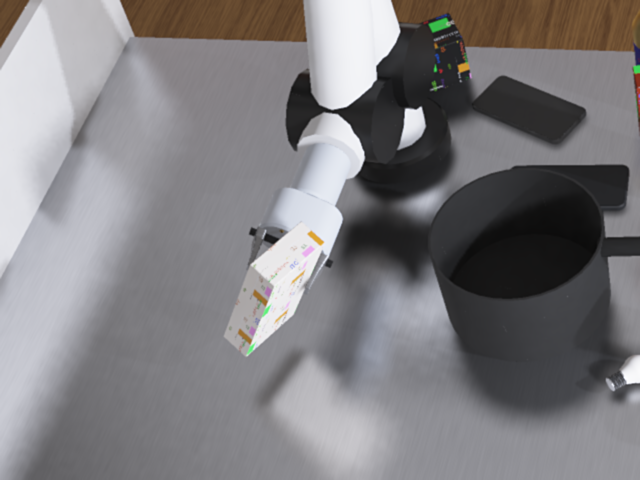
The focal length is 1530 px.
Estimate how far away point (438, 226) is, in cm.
177.6
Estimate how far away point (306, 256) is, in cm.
166.7
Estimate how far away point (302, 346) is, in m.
1.835
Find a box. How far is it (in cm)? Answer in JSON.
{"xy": [273, 288], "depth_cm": 164.3}
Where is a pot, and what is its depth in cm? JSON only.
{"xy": [523, 258], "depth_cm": 184.3}
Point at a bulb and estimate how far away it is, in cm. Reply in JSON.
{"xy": [626, 373], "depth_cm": 167.4}
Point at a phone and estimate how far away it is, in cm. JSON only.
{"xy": [529, 109], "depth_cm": 200.3}
